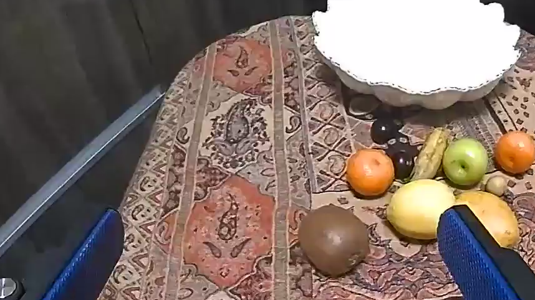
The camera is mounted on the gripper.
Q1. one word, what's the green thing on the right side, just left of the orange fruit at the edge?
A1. apple

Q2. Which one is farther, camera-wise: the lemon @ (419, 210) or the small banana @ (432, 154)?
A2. The small banana.

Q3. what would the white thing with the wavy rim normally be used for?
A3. Holding or serving food such as fruit.

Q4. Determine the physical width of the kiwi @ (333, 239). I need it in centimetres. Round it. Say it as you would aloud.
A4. Six centimetres.

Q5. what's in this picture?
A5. A gripper's two blue-padded fingers over a table with a paisley-patterned cloth, an assortment of fruit and a white scalloped bowl.

